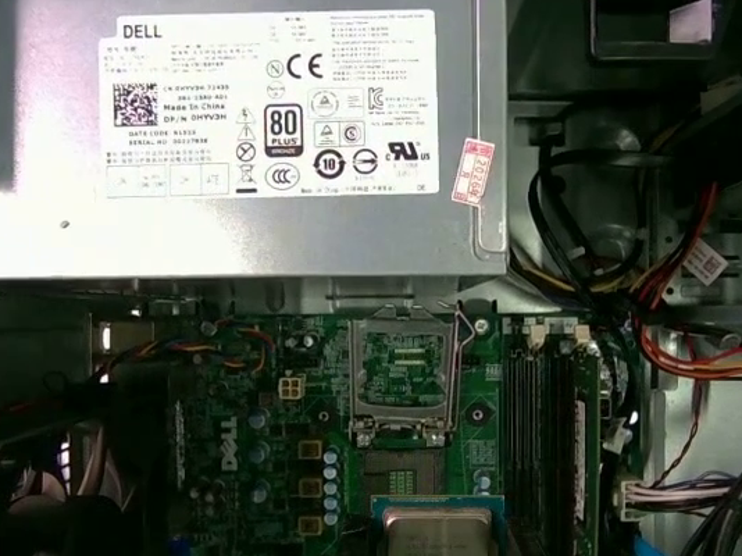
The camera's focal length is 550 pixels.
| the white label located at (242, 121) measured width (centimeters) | 4.2 |
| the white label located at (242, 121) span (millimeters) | 77 |
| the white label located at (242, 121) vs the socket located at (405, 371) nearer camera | white label |
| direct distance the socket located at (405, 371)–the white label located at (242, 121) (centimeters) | 16.2 |
